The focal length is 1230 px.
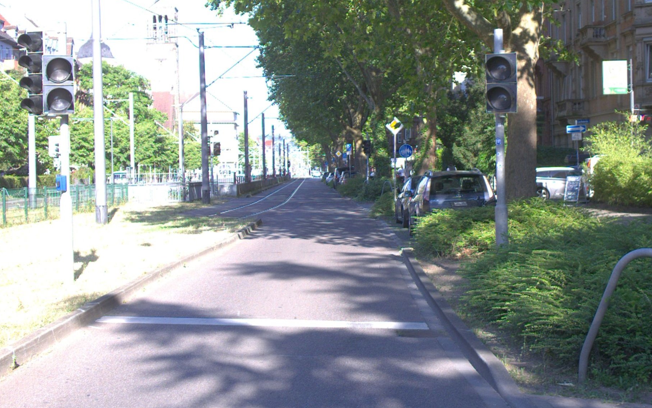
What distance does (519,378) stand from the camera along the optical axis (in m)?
8.90

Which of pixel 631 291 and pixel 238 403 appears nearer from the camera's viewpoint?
pixel 238 403

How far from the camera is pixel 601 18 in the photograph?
63.7 meters

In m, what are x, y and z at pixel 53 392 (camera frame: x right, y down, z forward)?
(-1.85, 1.27, 8.34)

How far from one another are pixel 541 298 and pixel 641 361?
1.54 meters

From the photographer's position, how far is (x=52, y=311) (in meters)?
11.3

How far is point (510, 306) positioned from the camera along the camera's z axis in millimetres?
12324

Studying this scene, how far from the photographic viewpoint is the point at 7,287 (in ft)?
48.2

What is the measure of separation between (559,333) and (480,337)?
118 centimetres

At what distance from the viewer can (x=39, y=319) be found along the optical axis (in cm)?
1094

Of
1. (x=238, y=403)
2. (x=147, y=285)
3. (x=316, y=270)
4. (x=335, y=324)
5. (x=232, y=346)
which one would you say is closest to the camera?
(x=238, y=403)

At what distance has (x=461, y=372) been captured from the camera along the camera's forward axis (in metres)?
9.50

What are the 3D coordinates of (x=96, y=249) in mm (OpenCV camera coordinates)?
(-4019, 788, 21510)

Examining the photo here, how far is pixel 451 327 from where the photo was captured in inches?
477

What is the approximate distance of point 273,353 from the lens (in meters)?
10.1

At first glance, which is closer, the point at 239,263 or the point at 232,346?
the point at 232,346

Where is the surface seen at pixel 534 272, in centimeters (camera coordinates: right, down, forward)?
(201, 65, 1180)

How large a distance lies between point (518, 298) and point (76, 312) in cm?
426

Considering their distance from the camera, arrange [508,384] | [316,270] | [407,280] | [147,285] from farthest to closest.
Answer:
[316,270] → [407,280] → [147,285] → [508,384]

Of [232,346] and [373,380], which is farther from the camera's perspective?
[232,346]

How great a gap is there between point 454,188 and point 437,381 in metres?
16.8

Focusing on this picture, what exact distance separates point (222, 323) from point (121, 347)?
1822mm

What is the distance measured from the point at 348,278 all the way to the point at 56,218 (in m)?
18.0
